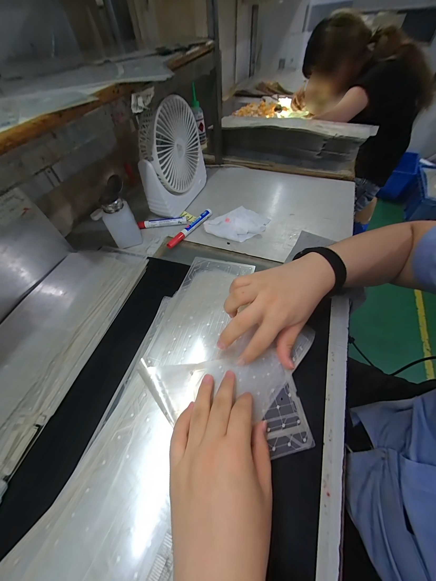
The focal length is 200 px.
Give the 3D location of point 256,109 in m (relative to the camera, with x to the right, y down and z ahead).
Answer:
(0.188, -0.893, 1.001)

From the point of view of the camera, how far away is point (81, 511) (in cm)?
18.9

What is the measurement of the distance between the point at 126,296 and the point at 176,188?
0.885 ft

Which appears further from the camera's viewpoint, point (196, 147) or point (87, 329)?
point (196, 147)

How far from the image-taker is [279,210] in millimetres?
490

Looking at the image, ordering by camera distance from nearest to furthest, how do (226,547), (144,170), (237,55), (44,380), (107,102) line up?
(226,547), (107,102), (44,380), (144,170), (237,55)

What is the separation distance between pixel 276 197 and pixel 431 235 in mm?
325

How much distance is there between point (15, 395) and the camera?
10.43 inches

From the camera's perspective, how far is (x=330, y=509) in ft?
0.679

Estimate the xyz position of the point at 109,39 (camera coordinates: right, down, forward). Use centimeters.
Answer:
(-25.5, -59.1, 47.9)

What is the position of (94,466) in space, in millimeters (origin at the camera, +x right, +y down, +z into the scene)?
(-126, 180, 209)

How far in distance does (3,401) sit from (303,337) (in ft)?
1.333

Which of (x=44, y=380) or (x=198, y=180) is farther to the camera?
(x=198, y=180)

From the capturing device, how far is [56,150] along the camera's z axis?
0.692ft

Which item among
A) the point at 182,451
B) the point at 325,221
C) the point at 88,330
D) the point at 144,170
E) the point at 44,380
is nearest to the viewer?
the point at 182,451

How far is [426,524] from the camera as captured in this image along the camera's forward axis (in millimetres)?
232

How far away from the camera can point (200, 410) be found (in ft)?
0.677

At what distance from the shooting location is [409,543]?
0.844ft

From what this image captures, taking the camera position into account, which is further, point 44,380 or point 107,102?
point 44,380

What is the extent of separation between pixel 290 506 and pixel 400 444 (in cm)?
22.6

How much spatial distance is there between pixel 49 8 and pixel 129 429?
28.20 inches

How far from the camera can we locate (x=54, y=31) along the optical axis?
38.7 cm

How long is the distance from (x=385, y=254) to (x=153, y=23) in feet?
2.648
